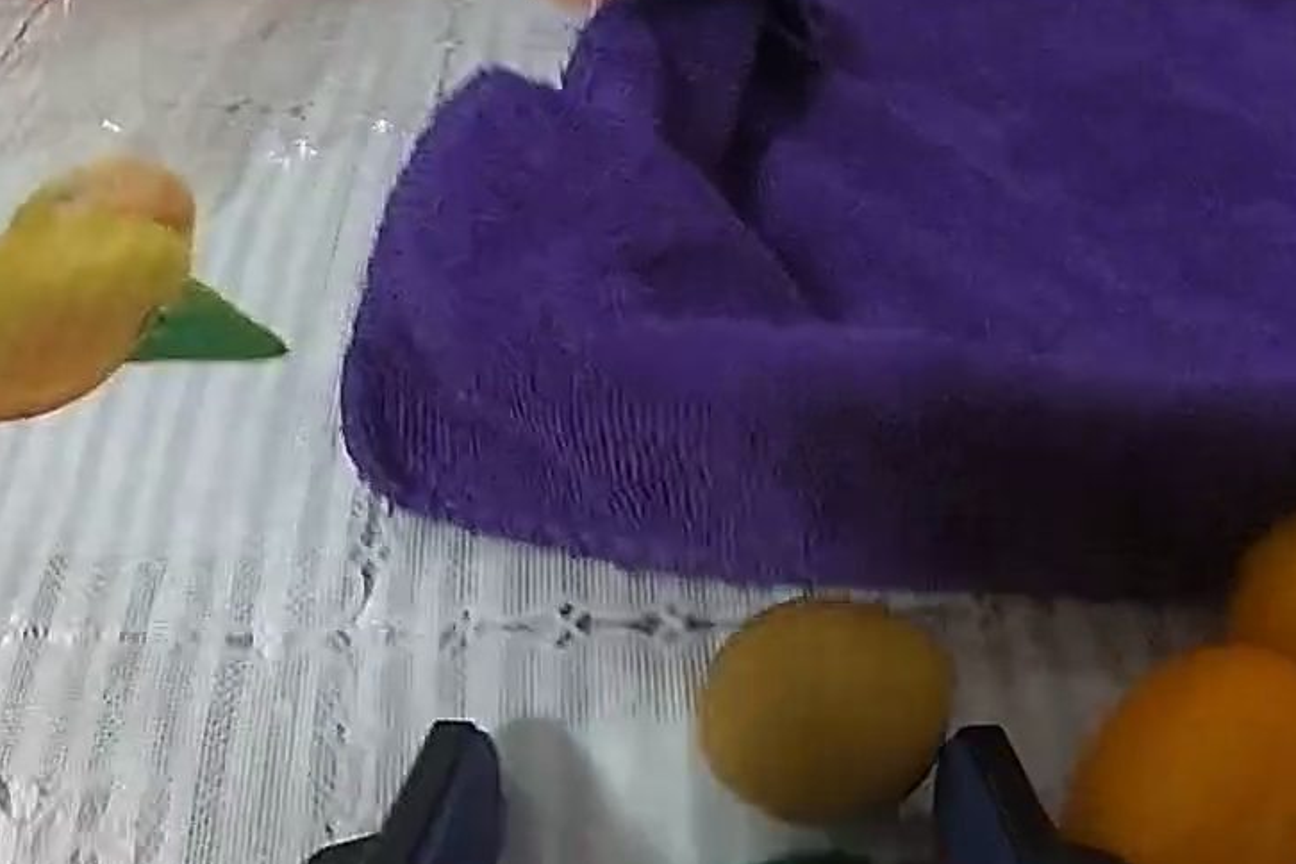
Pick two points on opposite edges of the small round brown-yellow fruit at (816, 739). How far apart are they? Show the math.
Actual span ≈ 2.5 cm
Endpoints: (800, 824), (845, 600)
Span in pixels = √((845 - 800)² + (824 - 600)²) = 228 px
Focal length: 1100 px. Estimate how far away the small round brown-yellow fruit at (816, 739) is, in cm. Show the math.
Distance from the camera = focal length · actual span / span in pixels = 1100 · 2.5 / 228 = 12.1 cm
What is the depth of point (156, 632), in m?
0.132
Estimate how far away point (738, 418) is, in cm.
12.3
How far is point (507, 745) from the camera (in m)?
0.128
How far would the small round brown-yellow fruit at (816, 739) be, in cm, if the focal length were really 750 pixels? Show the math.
Distance from the camera = focal length · actual span / span in pixels = 750 · 2.5 / 228 = 8.2 cm
